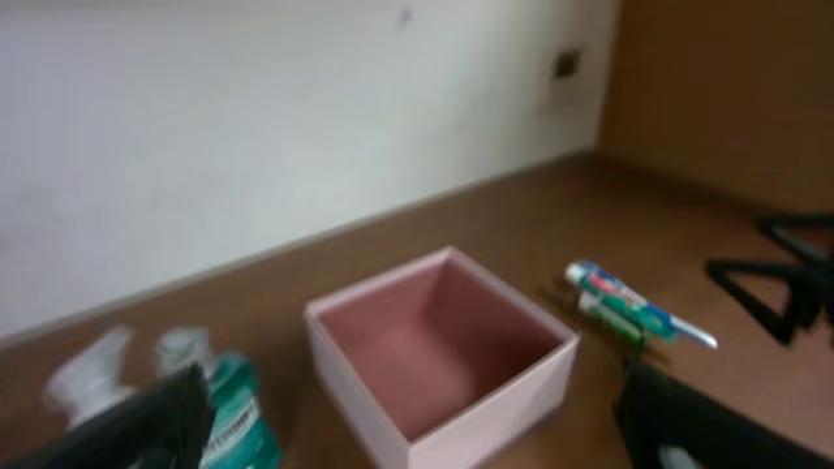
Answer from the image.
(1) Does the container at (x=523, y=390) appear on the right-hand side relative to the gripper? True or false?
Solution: True.
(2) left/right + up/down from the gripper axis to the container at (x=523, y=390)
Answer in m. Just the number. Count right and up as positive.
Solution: 0.09, -0.20
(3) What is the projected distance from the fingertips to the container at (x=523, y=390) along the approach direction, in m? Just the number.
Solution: 0.19
